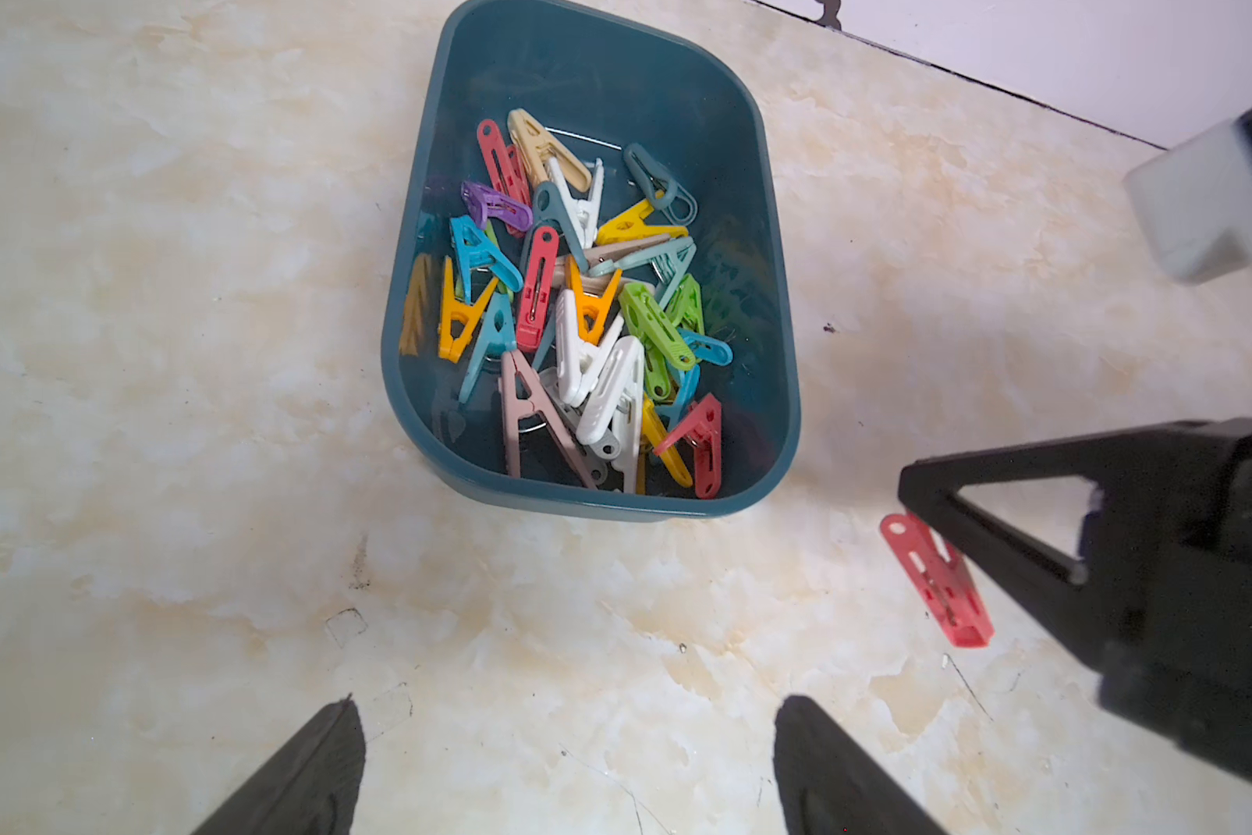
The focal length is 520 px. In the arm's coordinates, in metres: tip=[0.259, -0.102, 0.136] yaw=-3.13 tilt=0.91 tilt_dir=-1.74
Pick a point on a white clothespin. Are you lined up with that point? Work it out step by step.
White clothespin: pixel (579, 357)
Going straight down, the gripper lands at: (485, 712)
Gap right in the image ≈ 0.030 m
Gap up in the image ≈ 0.134 m
Image right, in the arm's axes = (cos(yaw), sin(yaw)) = (cos(-3.13), sin(-3.13)) = (-1.000, -0.012)
Image up, in the arm's axes = (-sin(yaw), cos(yaw)) = (0.012, -1.000)
Move = gap right × image right + gap up × image up = 0.030 × (-1.000, -0.012) + 0.134 × (0.012, -1.000) = (-0.028, -0.134) m
Goal = tip + move = (0.259, -0.102) + (-0.028, -0.134) = (0.231, -0.236) m
Length of the move = √((-0.028)² + (-0.134)²) = 0.137 m
Lined up (within 0.02 m)? 0.137 ≥ 0.02, so no
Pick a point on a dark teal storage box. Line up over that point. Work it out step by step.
Dark teal storage box: pixel (620, 83)
Going straight down, the gripper lands at: (485, 712)
Gap right in the image ≈ 0.053 m
Gap up in the image ≈ 0.298 m
Image right, in the arm's axes = (cos(yaw), sin(yaw)) = (cos(-3.13), sin(-3.13)) = (-1.000, -0.012)
Image up, in the arm's axes = (-sin(yaw), cos(yaw)) = (0.012, -1.000)
Move = gap right × image right + gap up × image up = 0.053 × (-1.000, -0.012) + 0.298 × (0.012, -1.000) = (-0.049, -0.299) m
Goal = tip + move = (0.259, -0.102) + (-0.049, -0.299) = (0.210, -0.401) m
Length of the move = √((-0.049)² + (-0.299)²) = 0.303 m
Lined up to begin with (within 0.02 m)? 0.303 ≥ 0.02, so no
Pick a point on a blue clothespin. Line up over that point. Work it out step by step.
Blue clothespin: pixel (480, 253)
Going straight down, the gripper lands at: (485, 712)
Gap right in the image ≈ -0.016 m
Gap up in the image ≈ 0.184 m
Image right, in the arm's axes = (cos(yaw), sin(yaw)) = (cos(-3.13), sin(-3.13)) = (-1.000, -0.012)
Image up, in the arm's axes = (-sin(yaw), cos(yaw)) = (0.012, -1.000)
Move = gap right × image right + gap up × image up = -0.016 × (-1.000, -0.012) + 0.184 × (0.012, -1.000) = (0.018, -0.184) m
Goal = tip + move = (0.259, -0.102) + (0.018, -0.184) = (0.277, -0.286) m
Length of the move = √(0.018² + (-0.184)²) = 0.185 m
Lined up to begin with (within 0.02 m)? 0.185 ≥ 0.02, so no
